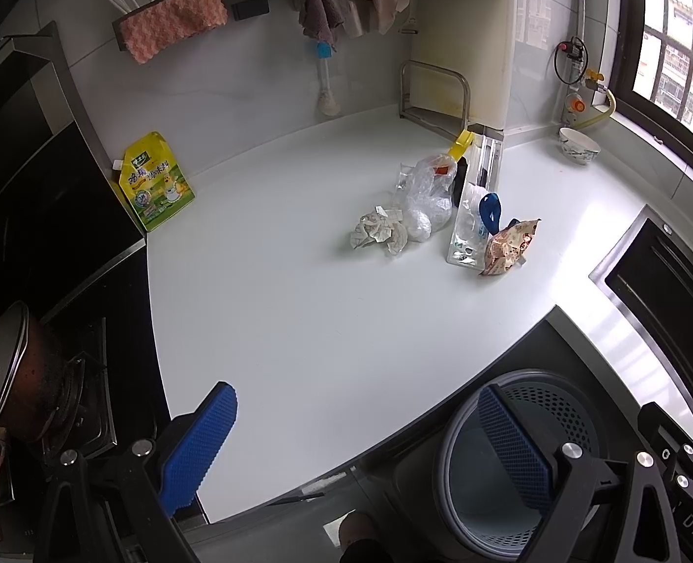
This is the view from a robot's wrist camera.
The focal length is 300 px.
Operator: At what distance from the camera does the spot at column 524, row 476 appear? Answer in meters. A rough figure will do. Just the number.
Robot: 0.06
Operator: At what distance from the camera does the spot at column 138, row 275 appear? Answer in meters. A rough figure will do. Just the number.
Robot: 0.44
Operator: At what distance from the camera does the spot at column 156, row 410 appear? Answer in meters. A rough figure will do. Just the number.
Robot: 0.29
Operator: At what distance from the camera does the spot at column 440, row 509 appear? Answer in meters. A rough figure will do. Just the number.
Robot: 0.26
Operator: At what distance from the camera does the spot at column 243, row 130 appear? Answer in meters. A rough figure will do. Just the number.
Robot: 0.55
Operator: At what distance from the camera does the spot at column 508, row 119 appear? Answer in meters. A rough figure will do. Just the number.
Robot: 0.52
